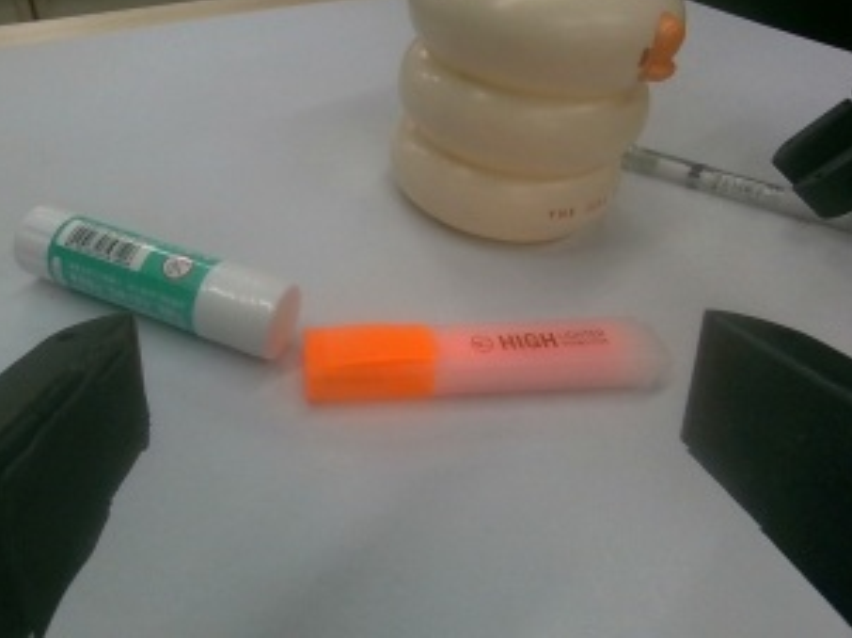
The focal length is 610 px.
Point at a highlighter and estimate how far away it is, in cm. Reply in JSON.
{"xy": [373, 362], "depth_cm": 18.3}
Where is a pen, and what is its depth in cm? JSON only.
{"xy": [644, 162], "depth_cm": 31.1}
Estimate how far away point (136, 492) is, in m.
0.161
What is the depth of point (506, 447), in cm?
18.1
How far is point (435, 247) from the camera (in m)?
0.251
